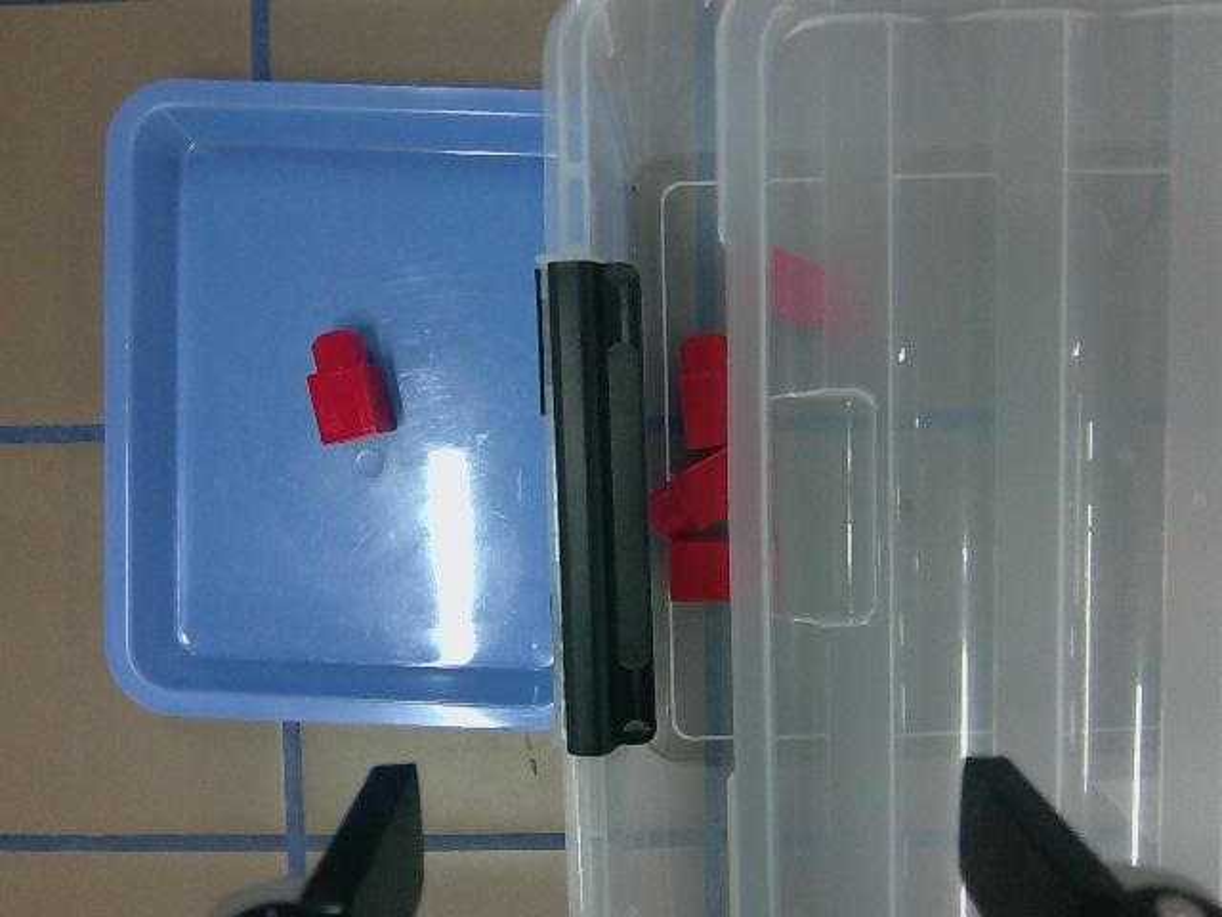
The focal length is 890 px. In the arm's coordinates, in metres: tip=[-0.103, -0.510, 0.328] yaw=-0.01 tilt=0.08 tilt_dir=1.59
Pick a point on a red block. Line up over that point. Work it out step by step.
Red block: at (346, 386)
Where the gripper would land: (655, 605)
Gap right in the image: about -0.156 m
Gap up in the image: about 0.090 m
Image right, in the arm's axes = (cos(yaw), sin(yaw)) = (cos(-0.01), sin(-0.01)) = (1.000, -0.010)
Image up, in the arm's axes = (-sin(yaw), cos(yaw)) = (0.010, 1.000)
Move = gap right * image right + gap up * image up = -0.156 * (1.000, -0.010) + 0.090 * (0.010, 1.000) = (-0.155, 0.092) m
New position = tip + move = (-0.103, -0.510) + (-0.155, 0.092) = (-0.258, -0.418) m
Length of the move = sqrt((-0.155)^2 + 0.092^2) = 0.180 m
Lined up already (within 0.02 m)? 0.180 >= 0.02, so no
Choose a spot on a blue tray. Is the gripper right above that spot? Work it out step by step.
Blue tray: at (212, 572)
Where the gripper would land: (655, 605)
Gap right in the image: about -0.243 m
Gap up in the image: about -0.010 m (measured in the arm's xy plane; from this camera angle, the point appears above the landing spot)
Image right, in the arm's axes = (cos(yaw), sin(yaw)) = (cos(-0.01), sin(-0.01)) = (1.000, -0.010)
Image up, in the arm's axes = (-sin(yaw), cos(yaw)) = (0.010, 1.000)
Move = gap right * image right + gap up * image up = -0.243 * (1.000, -0.010) + (-0.010) * (0.010, 1.000) = (-0.243, -0.008) m
New position = tip + move = (-0.103, -0.510) + (-0.243, -0.008) = (-0.346, -0.518) m
Length of the move = sqrt((-0.243)^2 + (-0.008)^2) = 0.243 m
Lined up (within 0.02 m)? 0.243 >= 0.02, so no
